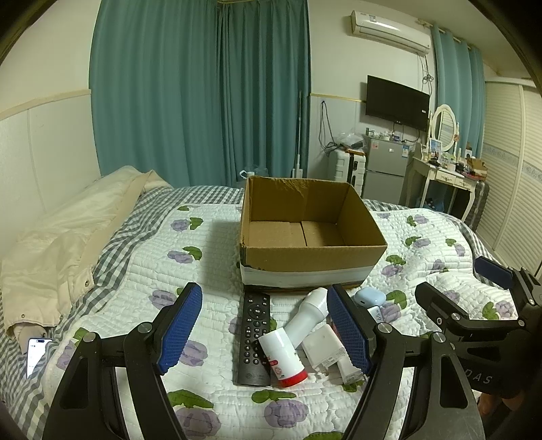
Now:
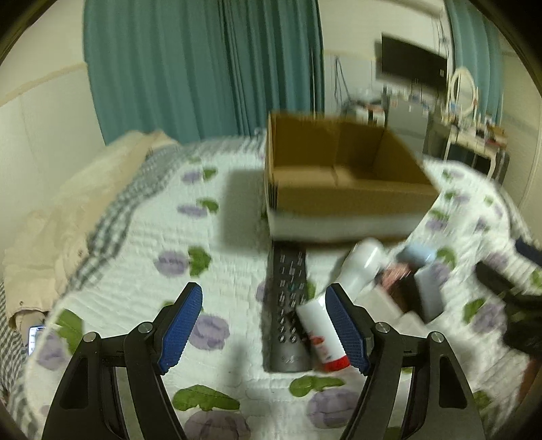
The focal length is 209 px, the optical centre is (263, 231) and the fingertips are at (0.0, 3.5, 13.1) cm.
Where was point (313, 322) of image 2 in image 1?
[271, 349]
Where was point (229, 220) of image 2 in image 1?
[210, 267]
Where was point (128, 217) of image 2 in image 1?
[127, 256]
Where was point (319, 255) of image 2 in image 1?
[281, 298]
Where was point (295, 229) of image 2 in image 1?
[261, 280]
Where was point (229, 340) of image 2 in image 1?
[207, 360]
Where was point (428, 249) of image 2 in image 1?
[379, 293]
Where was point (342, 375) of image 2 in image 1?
[293, 391]
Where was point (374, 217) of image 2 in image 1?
[327, 270]
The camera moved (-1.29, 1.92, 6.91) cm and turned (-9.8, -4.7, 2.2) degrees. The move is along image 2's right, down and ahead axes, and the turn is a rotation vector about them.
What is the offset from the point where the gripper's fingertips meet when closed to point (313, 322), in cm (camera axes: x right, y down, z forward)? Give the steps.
Same point in image 1: (271, 349)
Lens distortion: too large to triangulate
Estimated depth ≈ 16.9 cm
Right of the camera ≈ 4.5 cm
Down from the camera ≈ 8.1 cm
From the fingertips = (right, down, depth) - fingertips = (4.5, 8.1, 16.9) - (0.0, 3.5, 13.1) = (4.5, 4.6, 3.8) cm
Between the fingers? no
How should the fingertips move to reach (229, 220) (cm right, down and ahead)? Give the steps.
Same point in image 1: (210, 267)
Lens distortion: too large to triangulate
Estimated depth ≈ 29.0 cm
Right of the camera = (x - centre x) · depth / focal length = (229 - 263) · 29.0 / 209 = -4.7 cm
Down from the camera = (y - centre y) · depth / focal length = (220 - 231) · 29.0 / 209 = -1.5 cm
From the fingertips = (right, down, depth) - fingertips = (-4.7, -1.5, 29.0) - (0.0, 3.5, 13.1) = (-4.7, -5.0, 15.9) cm
Between the fingers? no
